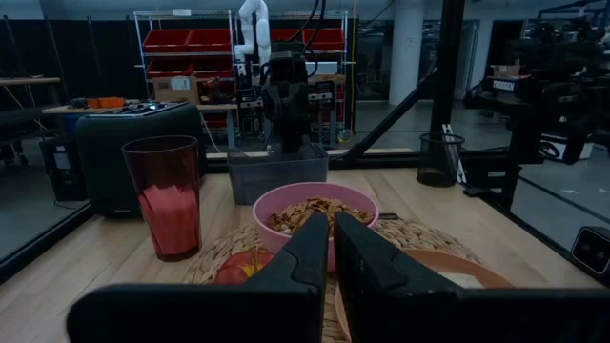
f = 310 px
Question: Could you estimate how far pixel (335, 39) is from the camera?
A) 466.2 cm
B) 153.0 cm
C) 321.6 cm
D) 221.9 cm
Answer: A) 466.2 cm

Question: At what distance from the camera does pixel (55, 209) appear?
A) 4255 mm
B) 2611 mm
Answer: B) 2611 mm

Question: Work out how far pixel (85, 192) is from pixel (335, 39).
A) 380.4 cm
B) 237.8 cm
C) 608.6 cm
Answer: A) 380.4 cm

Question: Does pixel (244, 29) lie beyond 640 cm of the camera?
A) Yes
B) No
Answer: B) No

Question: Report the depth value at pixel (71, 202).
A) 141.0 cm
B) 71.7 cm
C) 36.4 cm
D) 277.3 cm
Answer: D) 277.3 cm

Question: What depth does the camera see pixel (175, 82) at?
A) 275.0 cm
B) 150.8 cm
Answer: A) 275.0 cm

